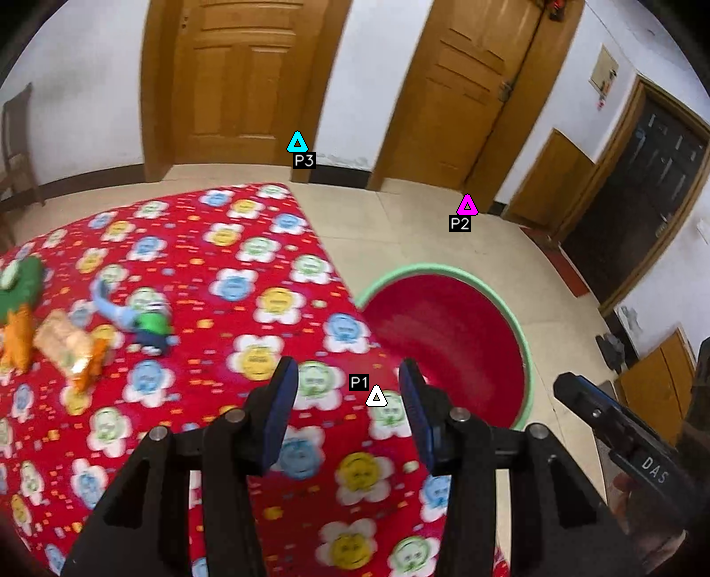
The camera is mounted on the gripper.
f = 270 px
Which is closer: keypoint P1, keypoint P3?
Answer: Keypoint P1
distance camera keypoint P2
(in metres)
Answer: Roughly 1.86 m
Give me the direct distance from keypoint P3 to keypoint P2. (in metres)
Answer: Roughly 1.31 m
